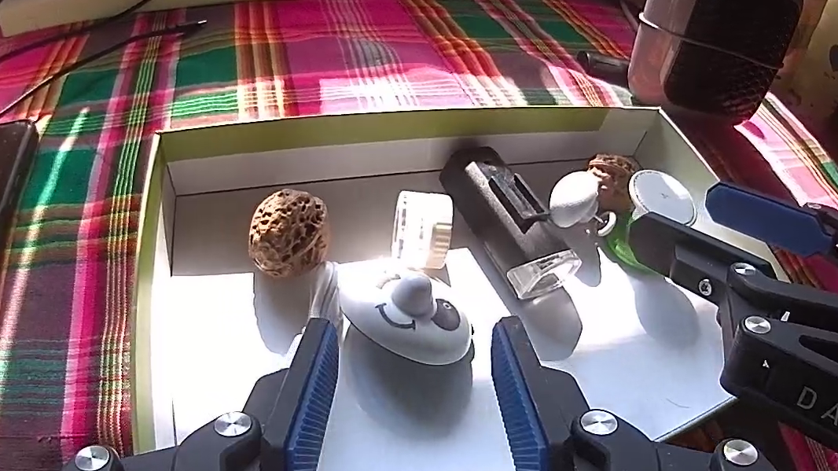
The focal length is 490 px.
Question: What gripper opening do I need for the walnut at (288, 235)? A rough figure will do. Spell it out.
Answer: Three centimetres

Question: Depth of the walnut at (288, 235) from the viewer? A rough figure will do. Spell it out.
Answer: Fifteen centimetres

